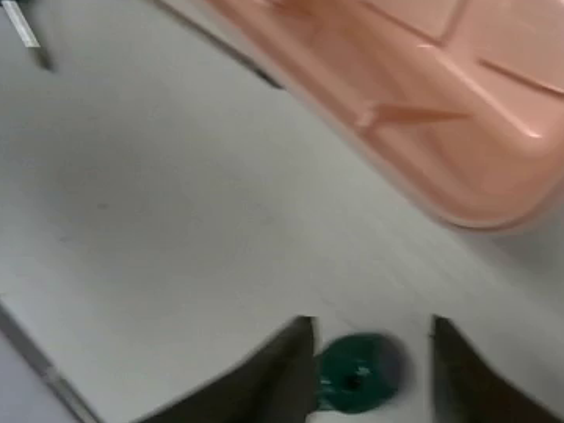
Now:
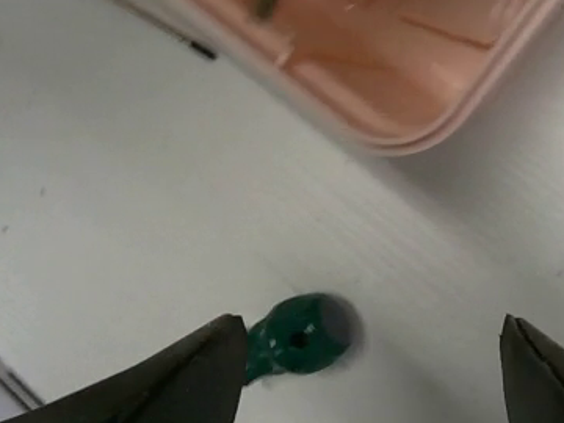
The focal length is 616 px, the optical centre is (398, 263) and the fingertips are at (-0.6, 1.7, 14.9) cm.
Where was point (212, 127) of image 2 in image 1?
[273, 156]
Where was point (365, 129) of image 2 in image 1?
[447, 204]
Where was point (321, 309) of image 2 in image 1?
[376, 351]
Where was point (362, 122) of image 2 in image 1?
[444, 195]
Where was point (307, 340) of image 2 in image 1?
[359, 382]
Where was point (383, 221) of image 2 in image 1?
[443, 264]
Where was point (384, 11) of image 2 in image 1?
[460, 53]
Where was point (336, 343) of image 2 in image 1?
[387, 387]
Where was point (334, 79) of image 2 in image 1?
[415, 143]
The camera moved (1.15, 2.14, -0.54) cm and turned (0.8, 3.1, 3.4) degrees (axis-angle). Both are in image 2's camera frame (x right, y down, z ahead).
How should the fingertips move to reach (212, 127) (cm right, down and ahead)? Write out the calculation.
Same point in image 1: (273, 156)
Lens distortion: small
Corrected for the turn = (273, 156) rotated by (-0.8, -3.1, -3.4) degrees = (232, 172)
Shift in y = 172 - 127 = 45 px
Pixels from centre = 172 - 263 = -91 px
Depth = (focal length * move down - pixels from centre * move ahead) / shift = (616 * 2.14 - (-91) * (-0.54)) / 45 = (1318.24 - 49.14) / 45 = 1269.1 / 45 = 28.2 cm
Right of the camera = (x - centre x) * depth / focal length = (212 - 398) * 28.2 / 616 = -8.5 cm
Down from the camera = (y - centre y) * depth / focal length = (127 - 263) * 28.2 / 616 = -6.2 cm
From the fingertips = (right, down, depth) - fingertips = (-8.5, -6.2, 28.2) - (-0.6, 1.7, 14.9) = (-7.9, -7.9, 13.3) cm
Would closing now pinch that exact spot? no
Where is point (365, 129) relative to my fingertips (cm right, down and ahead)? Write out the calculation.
Same point in image 1: (447, 204)
Lens distortion: small
Corrected for the turn = (447, 204) rotated by (-0.8, -3.1, -3.4) degrees = (410, 211)
Shift in y = 211 - 129 = 82 px
Pixels from centre = 211 - 263 = -52 px
Depth = (focal length * move down - pixels from centre * move ahead) / shift = (616 * 2.14 - (-52) * (-0.54)) / 82 = (1318.24 - 28.08) / 82 = 1290.16 / 82 = 15.7 cm
Right of the camera = (x - centre x) * depth / focal length = (365 - 398) * 15.7 / 616 = -0.8 cm
Down from the camera = (y - centre y) * depth / focal length = (129 - 263) * 15.7 / 616 = -3.4 cm
From the fingertips = (right, down, depth) - fingertips = (-0.8, -3.4, 15.7) - (-0.6, 1.7, 14.9) = (-0.2, -5.1, 0.8) cm
Would closing now pinch that exact spot? no
